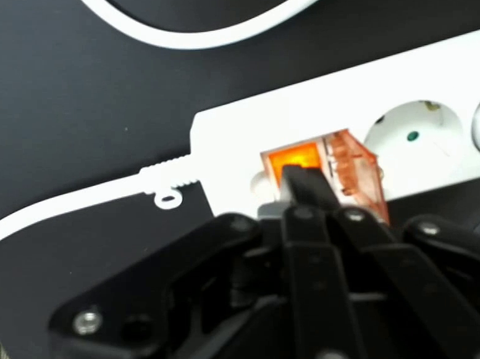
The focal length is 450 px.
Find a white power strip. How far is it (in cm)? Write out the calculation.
Location: (446, 73)
Edge pixels: (398, 54), (437, 187)
Apparent size = √((437 − 398)² + (187 − 54)²) = 139 px
Actual size ≈ 5.9 cm
Distance from the camera = focal length × actual size ÷ apparent size = 450 × 5.9 ÷ 139 = 19.1 cm
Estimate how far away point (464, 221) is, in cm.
24.4
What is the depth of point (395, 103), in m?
0.175
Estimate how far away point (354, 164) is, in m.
0.169
